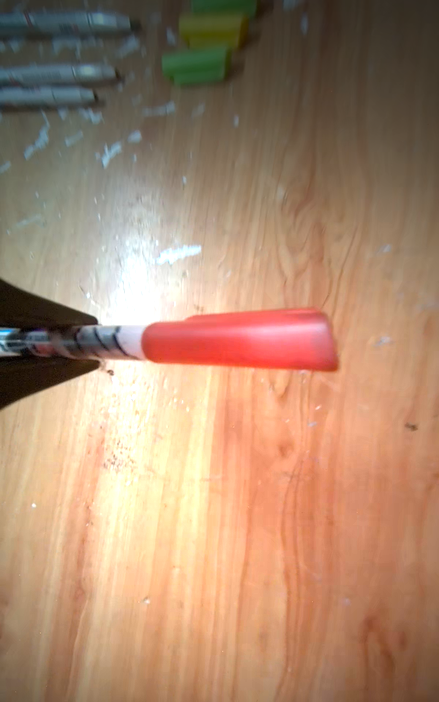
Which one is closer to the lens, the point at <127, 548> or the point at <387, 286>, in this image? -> the point at <387, 286>
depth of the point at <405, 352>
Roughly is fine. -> 13 cm
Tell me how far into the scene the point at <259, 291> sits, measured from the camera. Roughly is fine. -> 15 cm
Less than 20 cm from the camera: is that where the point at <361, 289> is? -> yes
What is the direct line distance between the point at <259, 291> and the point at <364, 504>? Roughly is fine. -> 13 cm
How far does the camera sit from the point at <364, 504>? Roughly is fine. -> 13 cm
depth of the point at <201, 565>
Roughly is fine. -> 15 cm
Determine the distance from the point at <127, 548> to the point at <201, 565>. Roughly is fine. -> 5 cm
